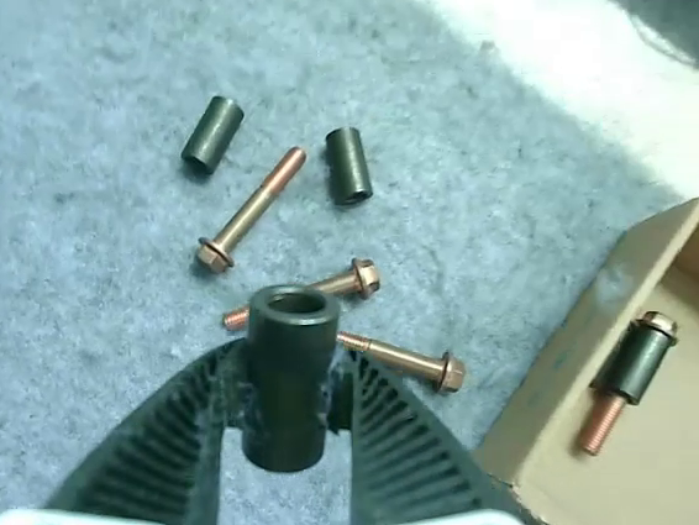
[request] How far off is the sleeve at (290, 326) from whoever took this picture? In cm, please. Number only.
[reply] 11
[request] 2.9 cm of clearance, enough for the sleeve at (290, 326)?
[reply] yes
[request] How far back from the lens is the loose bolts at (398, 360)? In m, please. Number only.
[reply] 0.26
